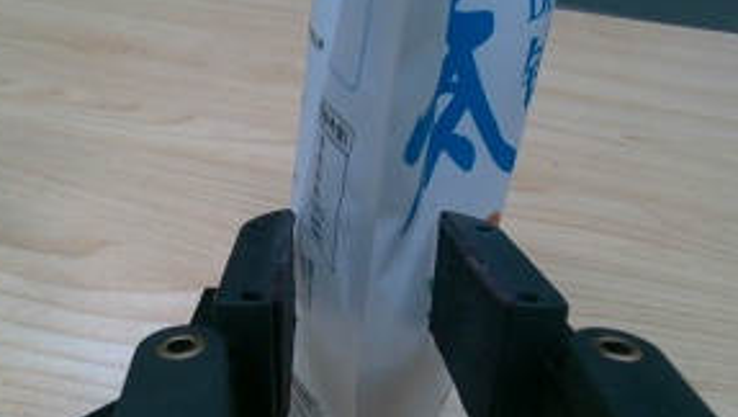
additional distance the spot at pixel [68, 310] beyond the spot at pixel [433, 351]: 3 inches
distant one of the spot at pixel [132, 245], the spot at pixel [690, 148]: the spot at pixel [690, 148]
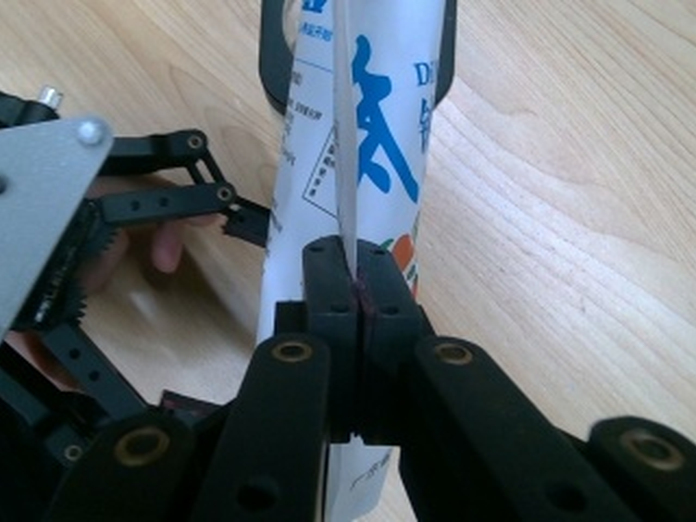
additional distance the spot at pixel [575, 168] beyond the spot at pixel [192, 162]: 3 inches
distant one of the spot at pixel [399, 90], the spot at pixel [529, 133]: the spot at pixel [529, 133]
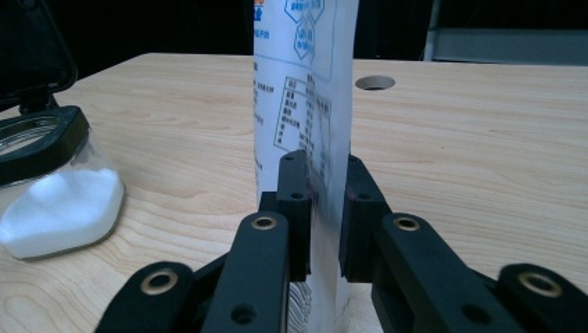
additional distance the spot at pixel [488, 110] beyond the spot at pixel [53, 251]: 4 inches
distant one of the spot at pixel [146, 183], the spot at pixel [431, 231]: the spot at pixel [146, 183]
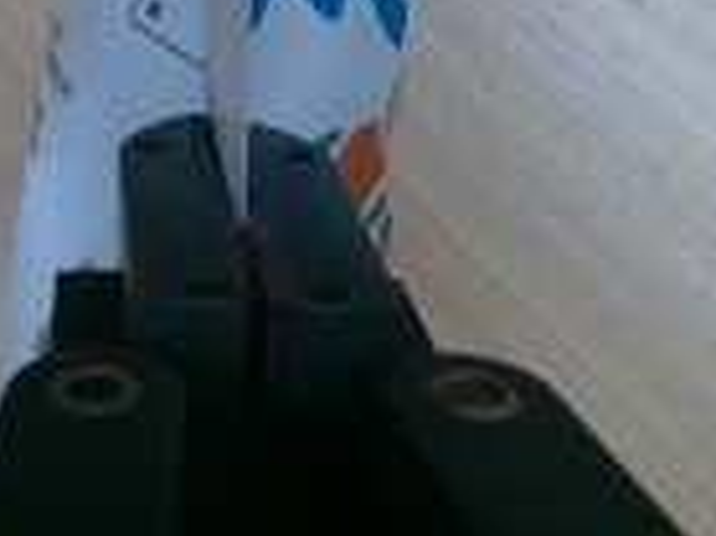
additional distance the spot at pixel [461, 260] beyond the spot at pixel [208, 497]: 6 inches
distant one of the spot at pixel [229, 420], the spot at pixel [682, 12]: the spot at pixel [682, 12]
